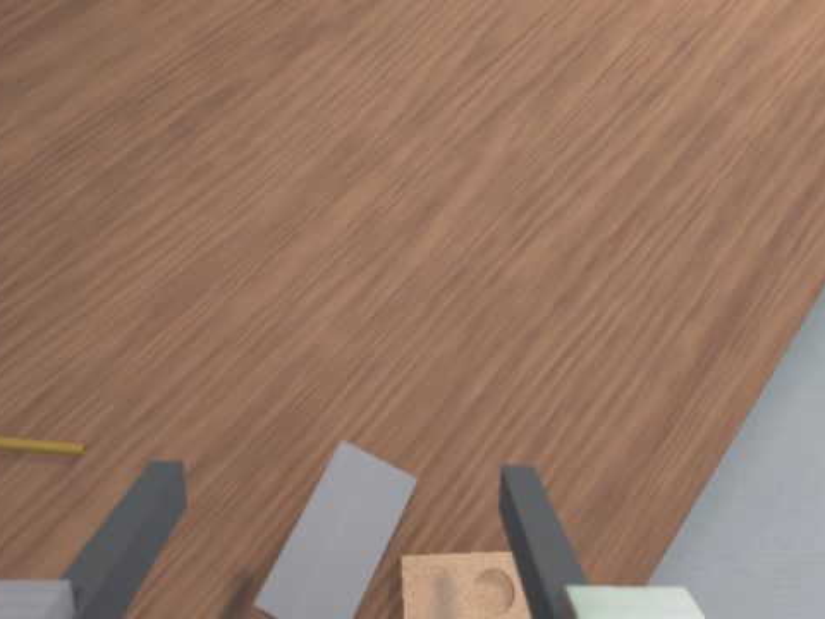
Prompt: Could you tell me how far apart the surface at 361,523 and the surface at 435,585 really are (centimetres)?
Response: 7.3 cm

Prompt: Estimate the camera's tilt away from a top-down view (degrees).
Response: 24°

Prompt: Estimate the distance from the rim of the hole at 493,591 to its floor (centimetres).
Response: 0.5 cm

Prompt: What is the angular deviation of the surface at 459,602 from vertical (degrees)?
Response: 90°

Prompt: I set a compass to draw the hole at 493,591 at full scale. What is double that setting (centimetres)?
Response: 2.5 cm

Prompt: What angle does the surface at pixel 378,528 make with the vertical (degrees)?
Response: 90°

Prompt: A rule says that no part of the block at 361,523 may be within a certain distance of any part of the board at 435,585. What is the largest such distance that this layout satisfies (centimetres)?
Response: 1.1 cm

